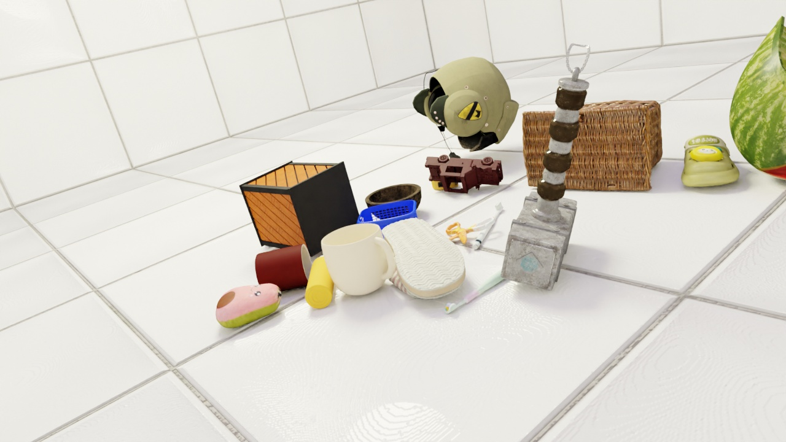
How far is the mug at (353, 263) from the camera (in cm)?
89.8
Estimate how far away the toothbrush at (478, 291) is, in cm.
83.0
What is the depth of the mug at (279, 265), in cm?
99.8
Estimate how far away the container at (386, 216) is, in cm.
109.6
